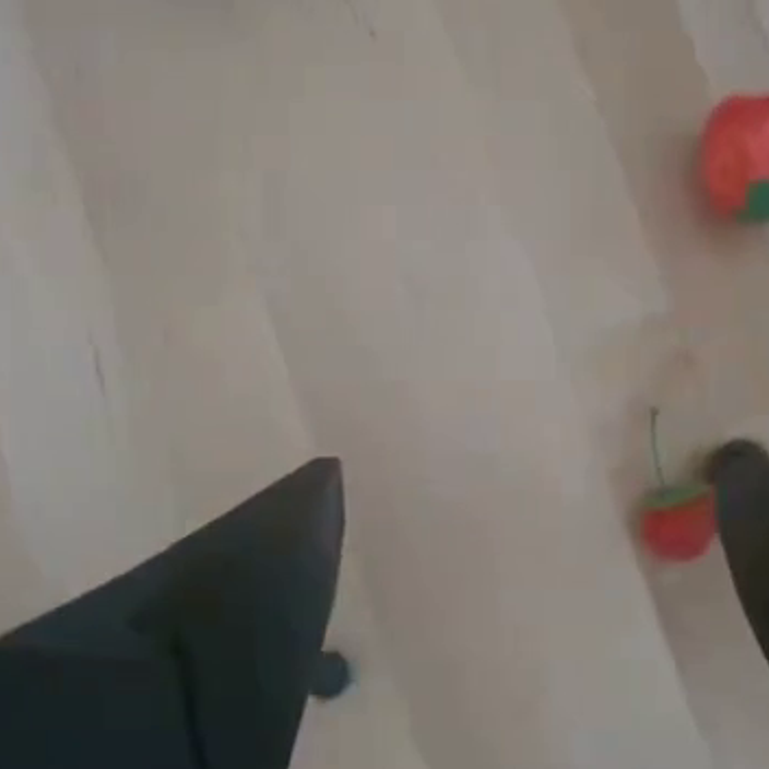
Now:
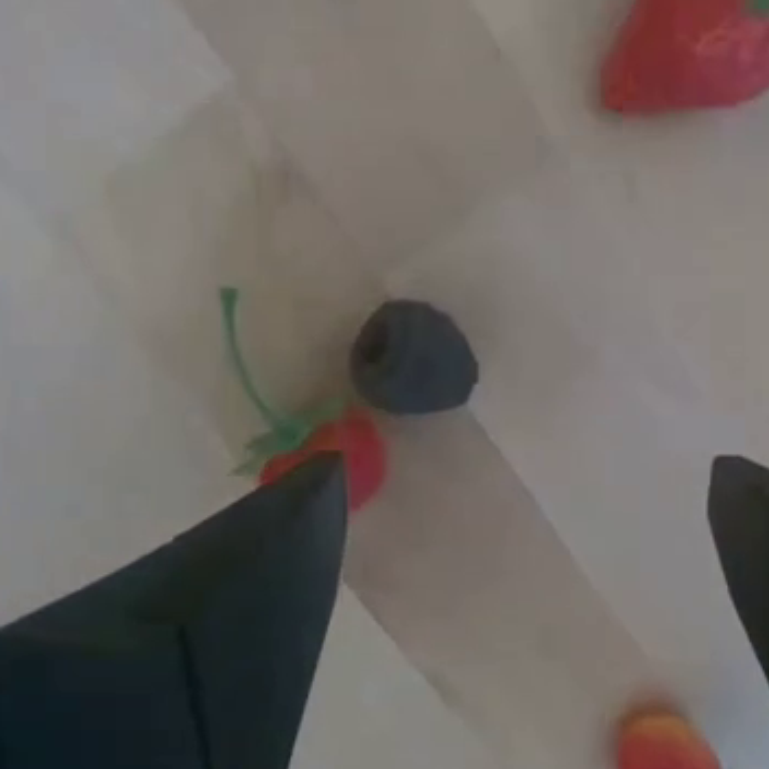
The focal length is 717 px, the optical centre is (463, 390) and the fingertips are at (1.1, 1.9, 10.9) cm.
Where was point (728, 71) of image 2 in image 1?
out of view
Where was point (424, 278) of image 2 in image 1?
[754, 430]
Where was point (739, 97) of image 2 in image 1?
out of view
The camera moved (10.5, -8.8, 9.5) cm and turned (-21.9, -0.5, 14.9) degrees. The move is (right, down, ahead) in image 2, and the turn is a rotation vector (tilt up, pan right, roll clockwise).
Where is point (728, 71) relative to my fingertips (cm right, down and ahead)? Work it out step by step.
Match in image 1: out of view, so can't triangulate
Depth by eye: about 13.0 cm
Right of the camera: about 4.9 cm
Down from the camera: about -5.9 cm
From the fingertips = (right, down, depth) - fingertips = (4.9, -5.9, 13.0) - (1.1, 1.9, 10.9) = (3.8, -7.8, 2.1) cm
Between the fingers? no
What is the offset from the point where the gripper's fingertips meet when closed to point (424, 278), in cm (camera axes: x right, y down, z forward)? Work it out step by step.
Match in image 1: (754, 430)
Lens distortion: small
With the camera's turn undone = (754, 430) rotated by (21.9, 0.5, -14.9) degrees = (747, 64)
Parallax in x = 747 - 424 = 323 px
Pixels from centre = 747 - 463 = 284 px
Depth = (focal length * move right - pixels from centre * move ahead) / parallax = (717 * 10.5 - 284 * 9.5) / 323 = (7528.5 - 2698) / 323 = 4830.5 / 323 = 15.0 cm
Right of the camera = (x - centre x) * depth / focal length = (424 - 463) * 15.0 / 717 = -0.8 cm
Down from the camera = (y - centre y) * depth / focal length = (278 - 390) * 15.0 / 717 = -2.3 cm
From the fingertips = (right, down, depth) - fingertips = (-0.8, -2.3, 15.0) - (1.1, 1.9, 10.9) = (-1.9, -4.2, 4.1) cm
Between the fingers? no
